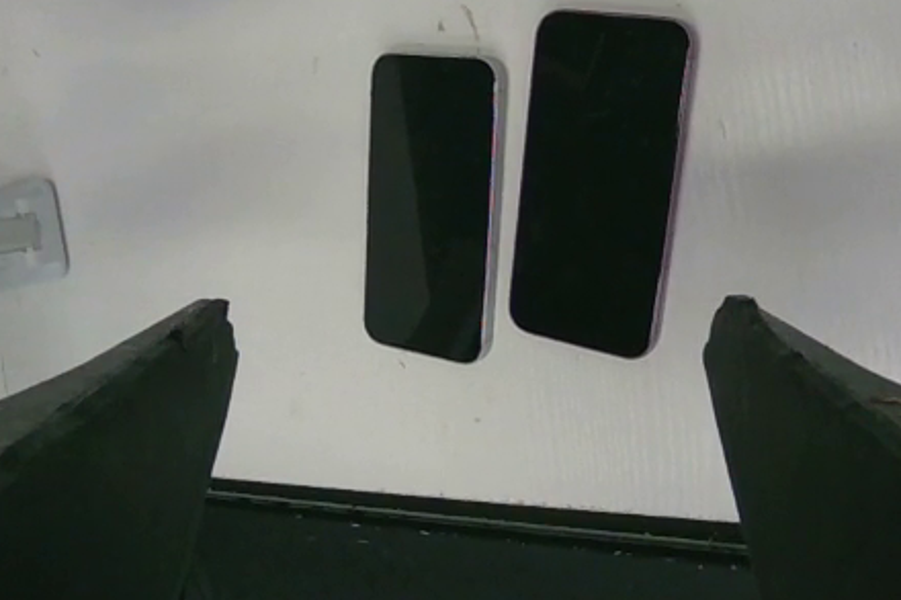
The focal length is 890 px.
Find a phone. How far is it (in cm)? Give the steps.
Pixel: (609, 56)
Edges: (581, 346), (615, 14)
Size in the image = sqrt((615 - 581)**2 + (346 - 14)**2) = 334 px
Physical size ~ 14.6 cm
Distance from the camera = focal length * physical size / size in the image = 890 * 14.6 / 334 = 38.9 cm
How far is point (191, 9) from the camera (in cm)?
50.1
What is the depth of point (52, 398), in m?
0.099
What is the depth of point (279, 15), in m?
0.471
